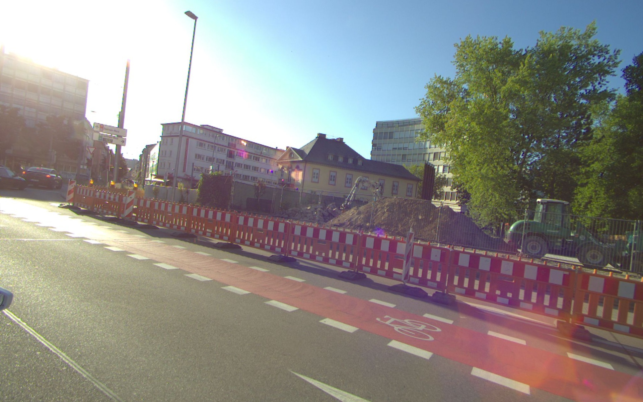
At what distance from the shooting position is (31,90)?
63.1 m

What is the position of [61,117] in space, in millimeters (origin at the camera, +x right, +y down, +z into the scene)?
(-47463, -16125, 60006)

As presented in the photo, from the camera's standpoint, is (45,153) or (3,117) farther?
(45,153)

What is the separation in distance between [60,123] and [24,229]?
66.9 meters

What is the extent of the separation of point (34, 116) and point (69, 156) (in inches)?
407

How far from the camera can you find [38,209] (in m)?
13.7

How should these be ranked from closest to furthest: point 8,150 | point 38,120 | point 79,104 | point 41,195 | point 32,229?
point 32,229 < point 41,195 < point 8,150 < point 38,120 < point 79,104

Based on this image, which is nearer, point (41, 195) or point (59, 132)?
point (41, 195)

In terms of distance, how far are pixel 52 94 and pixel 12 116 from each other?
34.4ft

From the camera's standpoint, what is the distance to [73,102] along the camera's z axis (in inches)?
2546

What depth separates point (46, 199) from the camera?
18.9m

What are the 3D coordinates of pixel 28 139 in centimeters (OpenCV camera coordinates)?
(-4969, -1139, 5573)

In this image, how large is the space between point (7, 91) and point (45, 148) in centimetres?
1138

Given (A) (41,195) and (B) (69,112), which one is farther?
(B) (69,112)

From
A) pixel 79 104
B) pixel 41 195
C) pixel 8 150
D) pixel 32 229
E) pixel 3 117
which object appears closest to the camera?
pixel 32 229

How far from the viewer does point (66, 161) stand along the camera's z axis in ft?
212

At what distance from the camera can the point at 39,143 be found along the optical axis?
5742 centimetres

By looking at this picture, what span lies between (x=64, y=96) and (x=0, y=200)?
63186mm

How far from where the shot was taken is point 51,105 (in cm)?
6229

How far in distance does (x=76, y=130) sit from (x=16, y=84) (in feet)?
38.4

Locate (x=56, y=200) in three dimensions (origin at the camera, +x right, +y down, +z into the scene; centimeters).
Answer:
(-1549, -51, 1921)

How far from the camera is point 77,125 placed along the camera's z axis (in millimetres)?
61436

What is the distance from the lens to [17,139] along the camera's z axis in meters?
55.0
